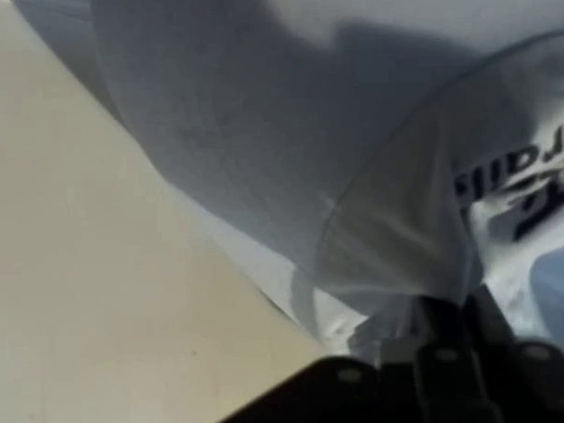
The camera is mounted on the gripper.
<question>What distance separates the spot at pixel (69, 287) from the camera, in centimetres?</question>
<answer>21.0 cm</answer>
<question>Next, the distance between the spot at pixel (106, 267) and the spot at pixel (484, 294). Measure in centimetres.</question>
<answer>12.1 cm</answer>
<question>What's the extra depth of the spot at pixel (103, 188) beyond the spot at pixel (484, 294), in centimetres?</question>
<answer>7.9 cm</answer>
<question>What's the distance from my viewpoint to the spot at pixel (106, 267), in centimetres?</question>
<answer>21.9 cm</answer>
